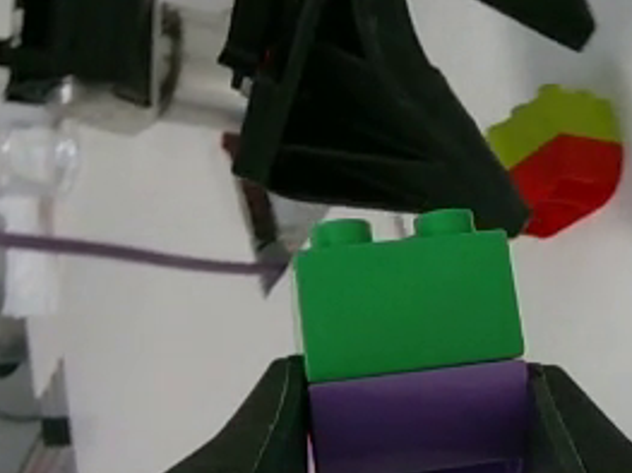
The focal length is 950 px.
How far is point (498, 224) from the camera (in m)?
0.278
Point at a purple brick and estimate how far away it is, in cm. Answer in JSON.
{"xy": [419, 435], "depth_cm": 13.5}
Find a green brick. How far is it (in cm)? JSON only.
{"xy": [412, 296], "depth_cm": 13.5}
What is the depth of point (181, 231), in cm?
68.3
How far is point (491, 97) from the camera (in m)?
0.419
